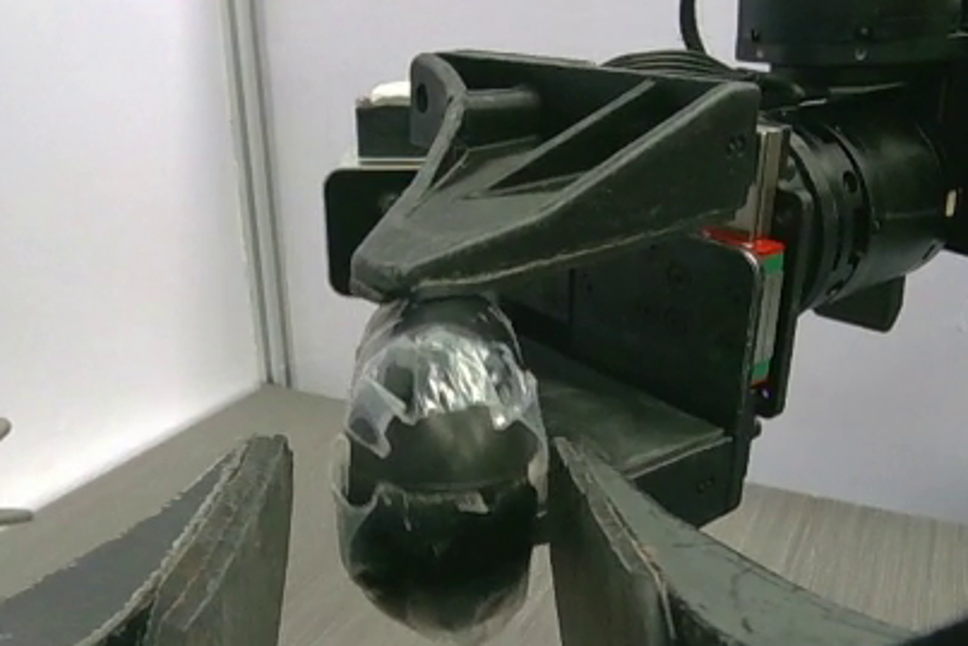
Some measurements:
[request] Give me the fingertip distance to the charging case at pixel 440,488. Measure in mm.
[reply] 42 mm
